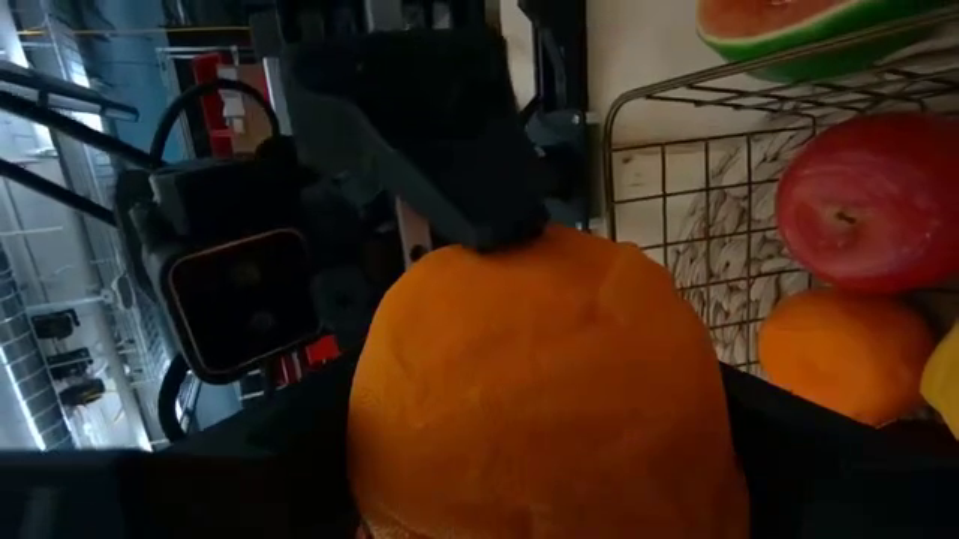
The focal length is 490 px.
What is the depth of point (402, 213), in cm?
16.3
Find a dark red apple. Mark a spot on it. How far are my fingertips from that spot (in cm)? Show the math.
Where the fingertips would meet: at (527, 358), depth ≈ 11.0 cm
Dark red apple: at (866, 196), depth ≈ 19.9 cm
Forward = object depth - fingertip depth = 19.9 - 11.0 = 8.9 cm
Right of the fingertips ≈ 14.9 cm
Down from the fingertips ≈ -5.1 cm
Total distance = sqrt(forward^2 + right^2 + down^2) = sqrt(8.9^2 + 14.9^2 + (-5.1)^2) = 18.1 cm
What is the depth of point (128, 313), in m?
3.823
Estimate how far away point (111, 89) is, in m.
3.830
